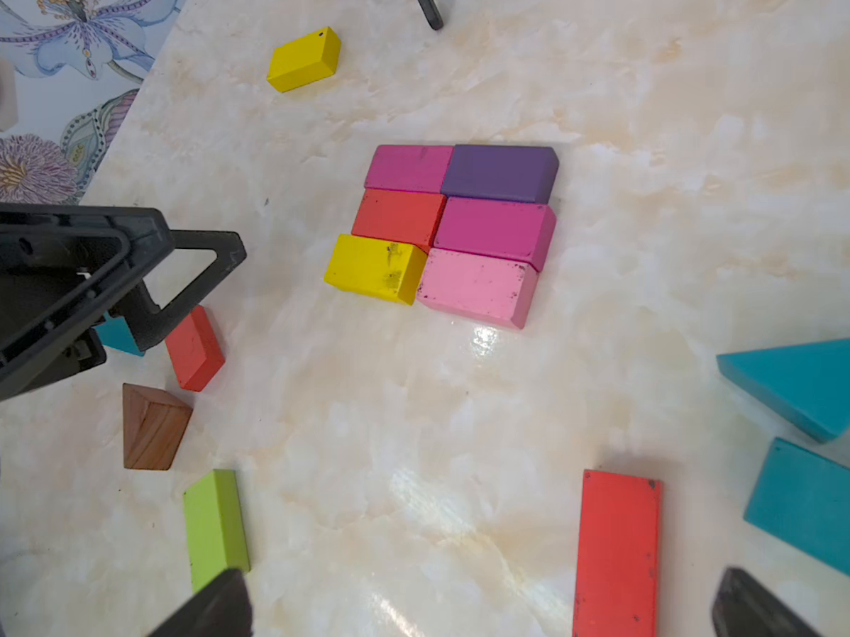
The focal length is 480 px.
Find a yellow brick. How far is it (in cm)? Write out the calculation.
Location: (375, 267)
Edge pixels: (369, 295), (382, 240)
Size in pixels = √((382 - 369)² + (295 - 240)²) = 57 px
Real size ≈ 3.1 cm
Depth = focal length · real size / size in pixels = 480 · 3.1 / 57 = 26.1 cm
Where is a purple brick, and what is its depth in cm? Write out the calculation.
Location: (503, 173)
Edge pixels: (498, 200), (502, 145)
Size in pixels = √((502 - 498)² + (200 - 145)²) = 55 px
Real size ≈ 3.0 cm
Depth = focal length · real size / size in pixels = 480 · 3.0 / 55 = 26.2 cm
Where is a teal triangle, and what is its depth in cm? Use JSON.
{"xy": [815, 382], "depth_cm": 15.4}
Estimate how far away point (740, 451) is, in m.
0.18
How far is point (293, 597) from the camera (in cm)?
25.8
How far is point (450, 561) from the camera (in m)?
0.22
